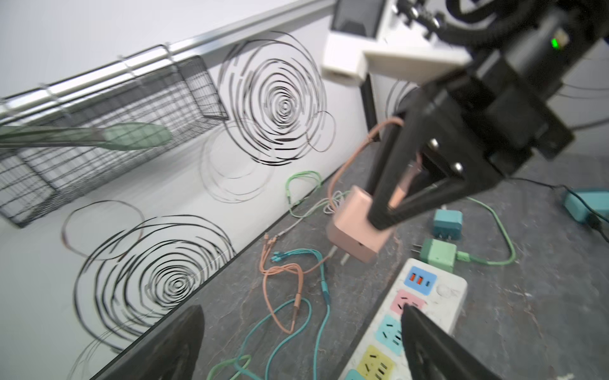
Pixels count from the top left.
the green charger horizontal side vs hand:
Right.
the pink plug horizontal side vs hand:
Right.
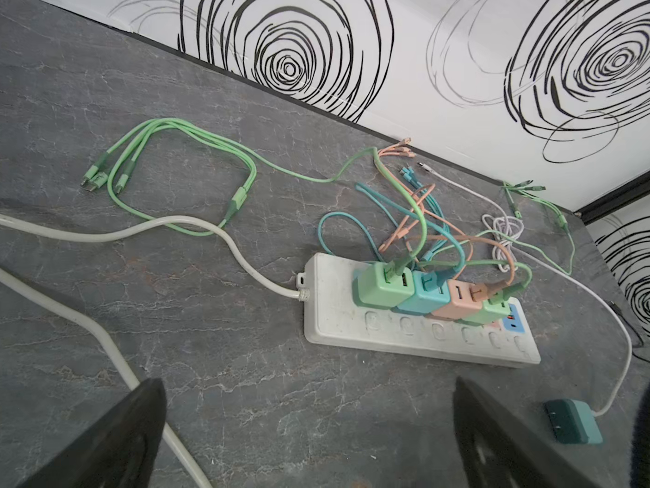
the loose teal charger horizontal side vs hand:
Right.
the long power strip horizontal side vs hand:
Right.
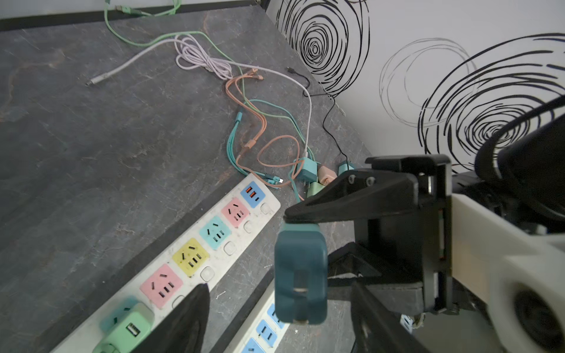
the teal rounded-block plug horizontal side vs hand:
Right.
